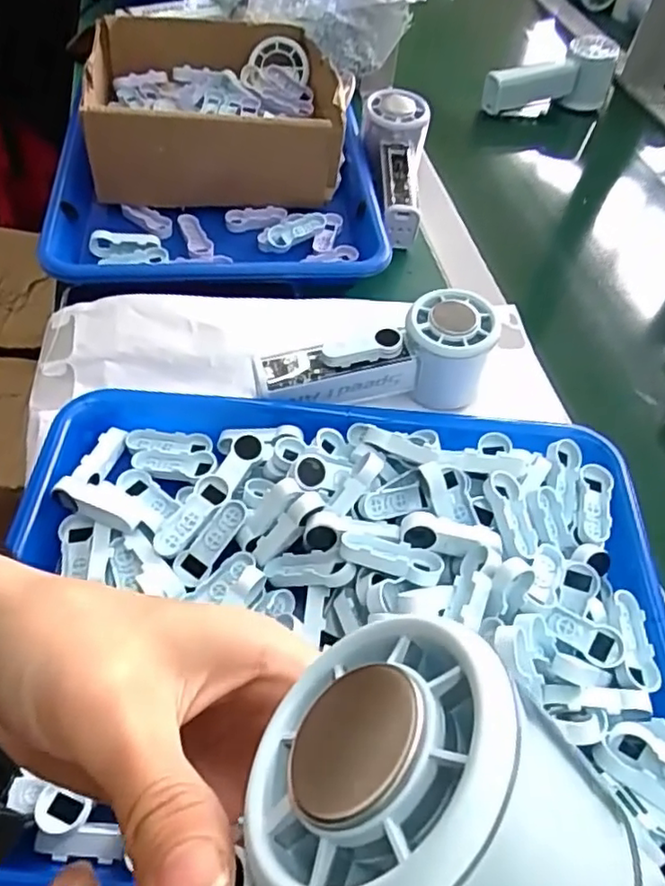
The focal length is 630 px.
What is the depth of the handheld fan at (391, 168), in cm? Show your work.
Opposite edges: (409, 91), (392, 249)
Physical span: about 13.6 cm
Span in pixels = sqrt((409 - 392)^2 + (249 - 91)^2) = 159 px
Distance = focal length * physical span / span in pixels = 630 * 13.6 / 159 = 53.9 cm
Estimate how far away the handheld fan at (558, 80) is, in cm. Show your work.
Opposite edges: (485, 79), (614, 74)
Physical span: about 14.3 cm
Span in pixels = sqrt((614 - 485)^2 + (79 - 74)^2) = 129 px
Distance = focal length * physical span / span in pixels = 630 * 14.3 / 129 = 69.8 cm
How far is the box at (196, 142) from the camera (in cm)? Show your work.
Opposite edges: (80, 112), (344, 112)
Physical span: about 22.7 cm
Span in pixels = 344 - 80 = 264 px
Distance = focal length * physical span / span in pixels = 630 * 22.7 / 264 = 54.2 cm
